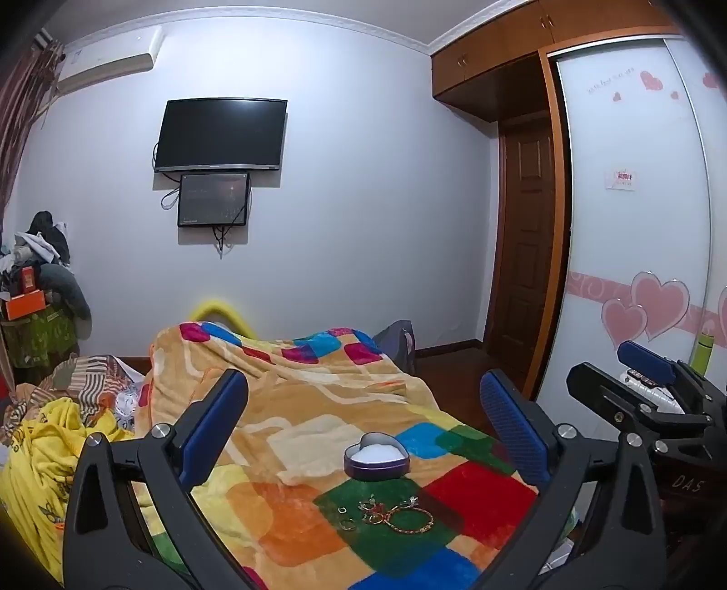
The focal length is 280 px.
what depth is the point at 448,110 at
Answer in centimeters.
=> 178.1 centimetres.
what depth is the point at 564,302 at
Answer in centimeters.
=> 104.3 centimetres.
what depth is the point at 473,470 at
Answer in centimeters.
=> 35.4 centimetres.
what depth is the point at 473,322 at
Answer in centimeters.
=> 233.4 centimetres.
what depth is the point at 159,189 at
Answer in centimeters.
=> 116.5 centimetres.
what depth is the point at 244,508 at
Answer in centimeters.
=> 23.6 centimetres.
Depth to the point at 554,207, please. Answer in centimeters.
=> 156.2 centimetres.
